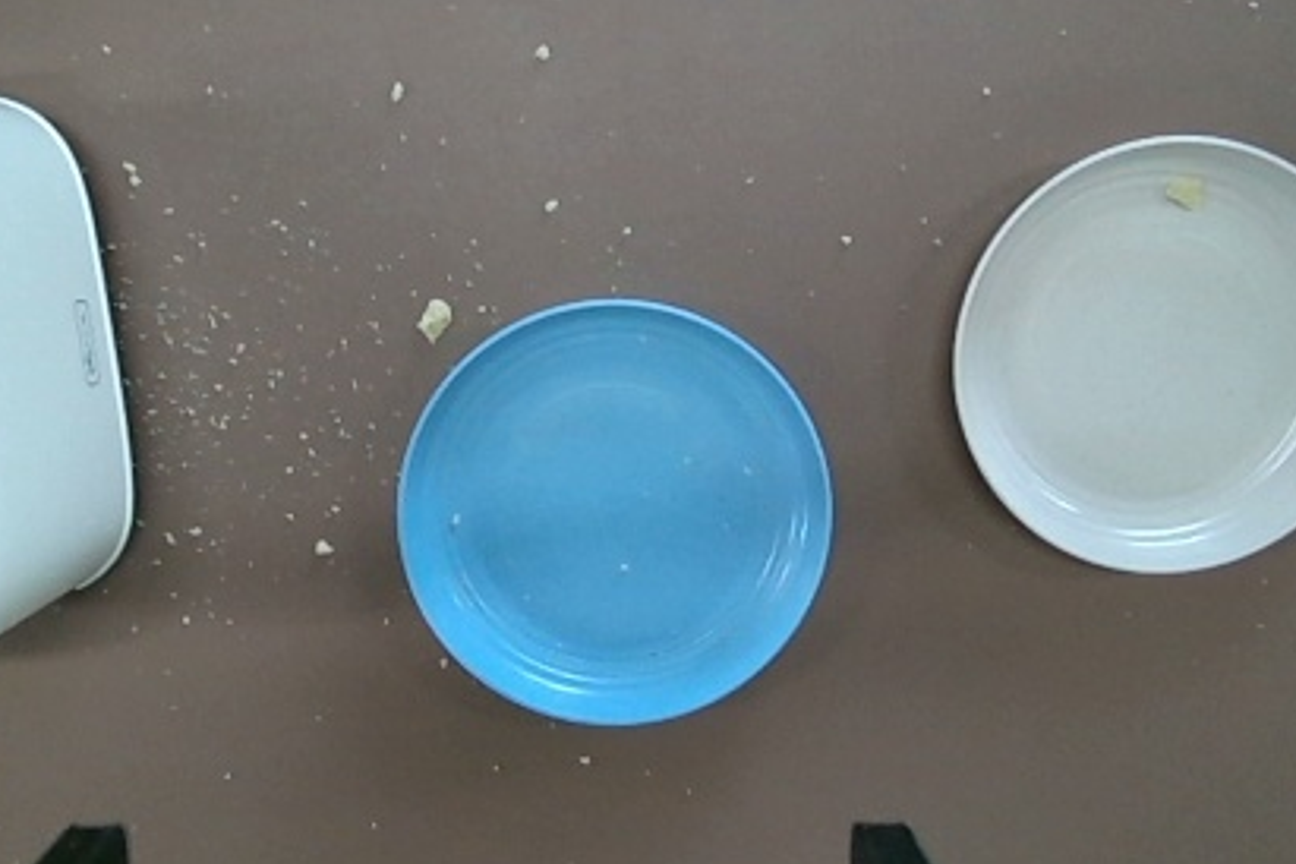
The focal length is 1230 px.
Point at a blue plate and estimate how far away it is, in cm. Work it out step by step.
Position in the image: (613, 477)
Edge pixels: (462, 664), (765, 361)
Apparent span = √((765 − 462)² + (664 − 361)²) = 429 px
Real span ≈ 19.7 cm
Distance from the camera = focal length × real span ÷ apparent span = 1230 × 19.7 ÷ 429 = 56.5 cm
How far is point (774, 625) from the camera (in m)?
0.563
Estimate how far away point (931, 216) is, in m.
0.560
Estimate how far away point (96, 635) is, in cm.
58.9
